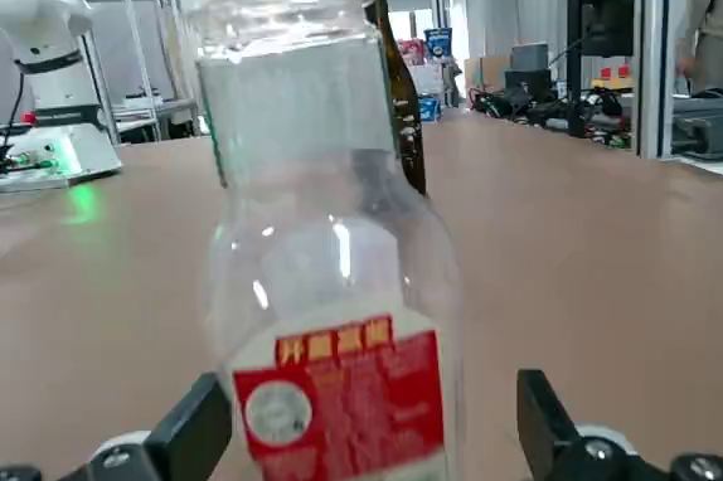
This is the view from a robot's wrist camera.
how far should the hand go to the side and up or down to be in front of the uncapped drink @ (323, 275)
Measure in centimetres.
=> left 0.8 centimeters; up 4.6 centimeters
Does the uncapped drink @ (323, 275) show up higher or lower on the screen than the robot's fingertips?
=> higher
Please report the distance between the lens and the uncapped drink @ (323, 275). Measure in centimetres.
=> 10.0 centimeters
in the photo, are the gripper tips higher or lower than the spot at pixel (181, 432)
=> higher
